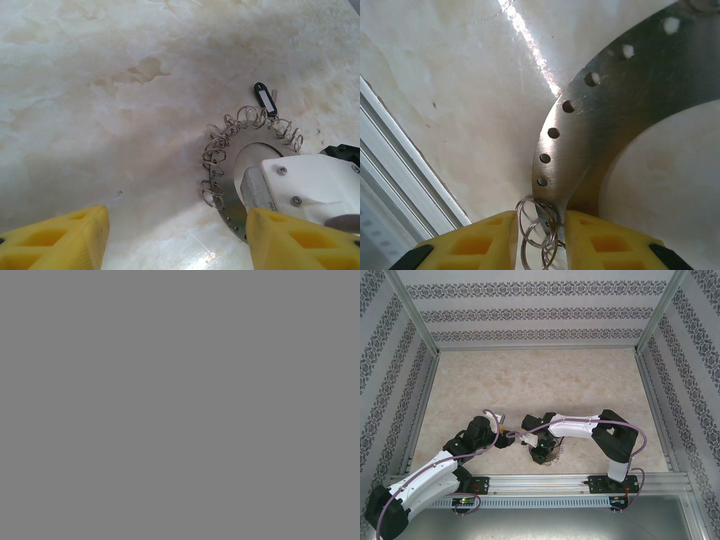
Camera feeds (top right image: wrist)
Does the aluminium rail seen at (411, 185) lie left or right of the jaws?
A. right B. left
B
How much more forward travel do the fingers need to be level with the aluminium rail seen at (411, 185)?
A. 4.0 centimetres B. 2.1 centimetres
A
